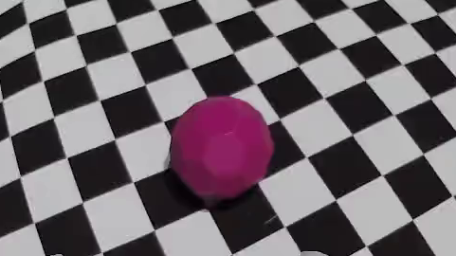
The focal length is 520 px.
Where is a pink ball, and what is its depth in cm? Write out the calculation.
Location: (221, 146)
Edge pixels: (180, 181), (261, 114)
Apparent span = √((261 − 180)² + (181 − 114)²) = 105 px
Physical span ≈ 3.4 cm
Depth = focal length × physical span ÷ apparent span = 520 × 3.4 ÷ 105 = 16.8 cm
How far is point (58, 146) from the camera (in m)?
0.187
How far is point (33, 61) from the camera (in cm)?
20.6
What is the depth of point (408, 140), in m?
0.191
